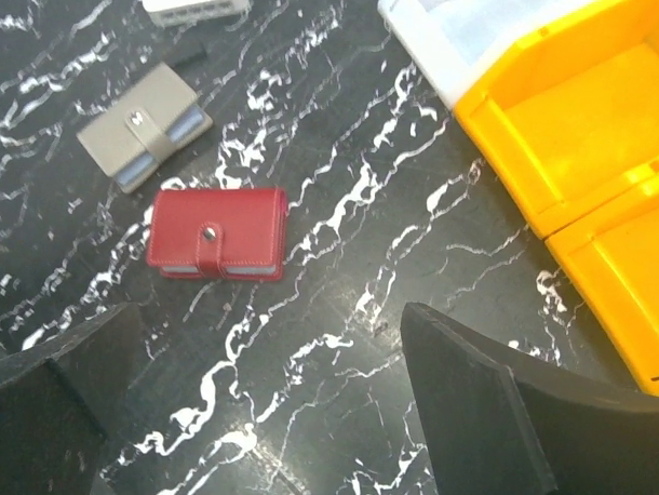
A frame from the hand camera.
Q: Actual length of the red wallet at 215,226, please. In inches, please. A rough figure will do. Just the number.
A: 4
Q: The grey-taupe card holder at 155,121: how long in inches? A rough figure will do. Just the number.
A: 4
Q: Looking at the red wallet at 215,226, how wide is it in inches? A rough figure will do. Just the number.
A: 3
